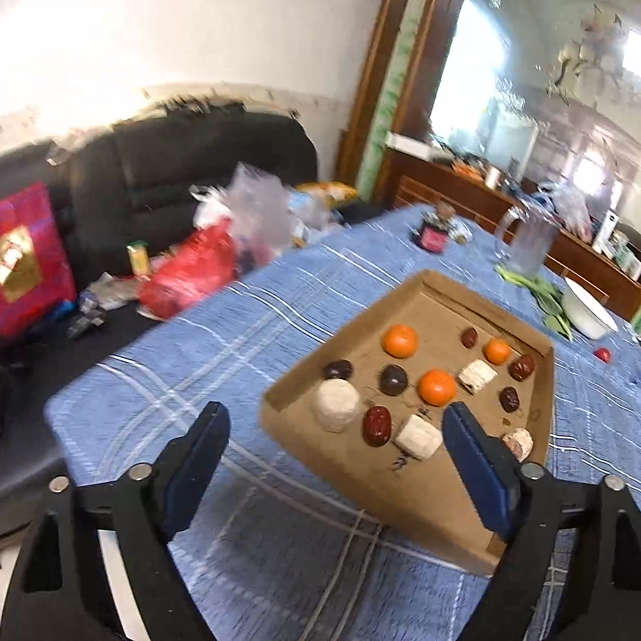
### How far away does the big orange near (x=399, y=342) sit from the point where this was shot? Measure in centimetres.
Close to 29.3 centimetres.

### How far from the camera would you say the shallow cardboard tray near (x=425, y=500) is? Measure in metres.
It's 0.194 metres away.

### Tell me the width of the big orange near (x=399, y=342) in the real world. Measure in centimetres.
Maybe 3.5 centimetres.

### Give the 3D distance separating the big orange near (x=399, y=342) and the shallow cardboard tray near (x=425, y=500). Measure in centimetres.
They're about 14.7 centimetres apart.

